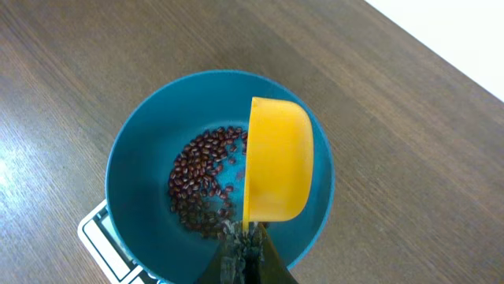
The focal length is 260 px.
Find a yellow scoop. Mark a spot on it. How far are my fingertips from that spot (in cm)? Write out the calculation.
Where the fingertips would meet: at (249, 235), depth ~ 9.5 cm
Yellow scoop: at (279, 169), depth ~ 9.3 cm
Forward = object depth - fingertip depth = 9.3 - 9.5 = -0.2 cm
Right of the fingertips ~ 1.1 cm
Down from the fingertips ~ -2.5 cm
Distance = sqrt(forward**2 + right**2 + down**2) = sqrt((-0.2)**2 + 1.1**2 + (-2.5)**2) = 2.7 cm
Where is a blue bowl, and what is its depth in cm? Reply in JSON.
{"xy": [201, 102], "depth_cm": 24.0}
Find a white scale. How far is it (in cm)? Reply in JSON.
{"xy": [121, 269], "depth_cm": 24.1}
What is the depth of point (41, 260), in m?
0.256
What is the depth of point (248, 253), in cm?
7.6
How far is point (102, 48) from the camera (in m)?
0.344
